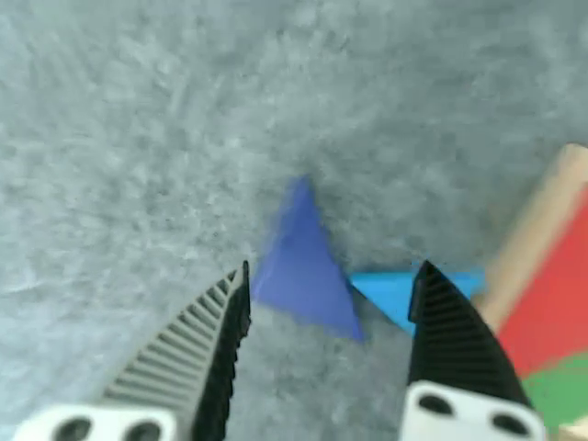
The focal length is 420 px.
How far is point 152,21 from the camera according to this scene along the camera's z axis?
0.125 m

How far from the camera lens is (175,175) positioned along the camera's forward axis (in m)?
0.137

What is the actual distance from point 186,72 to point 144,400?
0.094 m

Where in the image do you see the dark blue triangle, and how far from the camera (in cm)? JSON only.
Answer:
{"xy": [303, 266], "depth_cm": 13.7}

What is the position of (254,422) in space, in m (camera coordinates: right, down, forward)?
(-0.014, 0.082, 0.173)

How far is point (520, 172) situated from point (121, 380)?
128 millimetres

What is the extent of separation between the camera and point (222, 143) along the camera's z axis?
0.133 meters

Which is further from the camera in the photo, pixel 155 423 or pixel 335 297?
pixel 335 297

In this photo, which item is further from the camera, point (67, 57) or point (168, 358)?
point (67, 57)

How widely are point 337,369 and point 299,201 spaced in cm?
7.0

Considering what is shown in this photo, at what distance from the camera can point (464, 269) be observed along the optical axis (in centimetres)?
14.8

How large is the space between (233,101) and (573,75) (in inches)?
3.95

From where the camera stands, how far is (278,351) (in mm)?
154

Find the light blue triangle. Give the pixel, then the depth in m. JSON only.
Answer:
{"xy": [395, 289], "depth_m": 0.140}

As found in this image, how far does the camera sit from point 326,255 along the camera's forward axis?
136 millimetres

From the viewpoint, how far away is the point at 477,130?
128mm

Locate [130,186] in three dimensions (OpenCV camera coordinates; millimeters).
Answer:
(-53, -12, 140)

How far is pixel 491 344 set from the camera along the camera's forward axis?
9.2 centimetres

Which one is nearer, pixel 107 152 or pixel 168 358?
pixel 168 358
